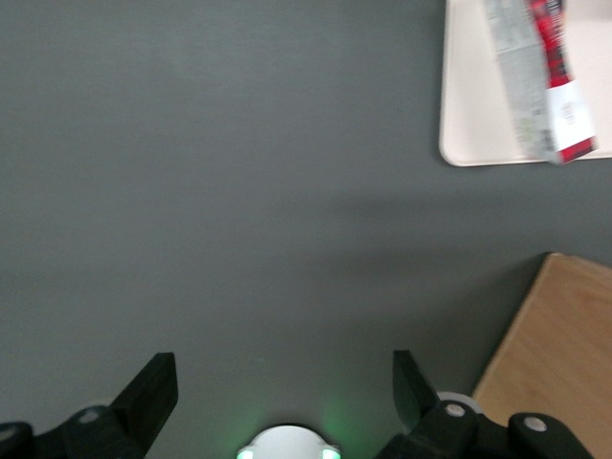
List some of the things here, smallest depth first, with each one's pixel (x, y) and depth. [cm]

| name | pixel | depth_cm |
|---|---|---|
| wooden board | [555, 358] | 50.8 |
| white tray | [476, 121] | 51.0 |

